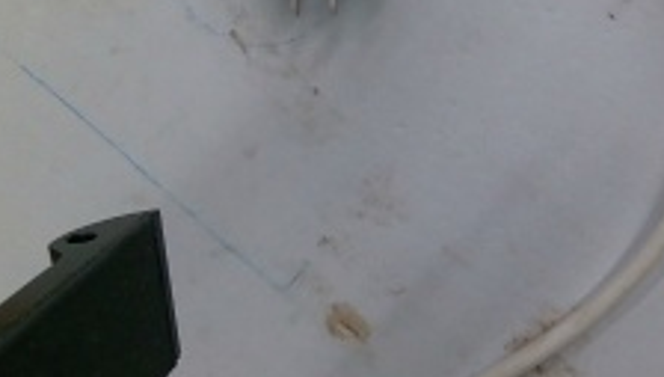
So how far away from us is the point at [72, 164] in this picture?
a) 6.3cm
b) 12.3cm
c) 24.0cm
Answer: c) 24.0cm
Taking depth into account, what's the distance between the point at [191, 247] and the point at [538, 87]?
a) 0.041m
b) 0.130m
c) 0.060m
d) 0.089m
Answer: b) 0.130m
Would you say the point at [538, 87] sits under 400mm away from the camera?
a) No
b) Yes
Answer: b) Yes
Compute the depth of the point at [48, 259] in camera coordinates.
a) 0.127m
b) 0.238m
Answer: b) 0.238m
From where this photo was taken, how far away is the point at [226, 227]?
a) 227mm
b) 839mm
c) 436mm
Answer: a) 227mm
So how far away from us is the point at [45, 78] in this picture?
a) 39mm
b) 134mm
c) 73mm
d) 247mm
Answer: d) 247mm
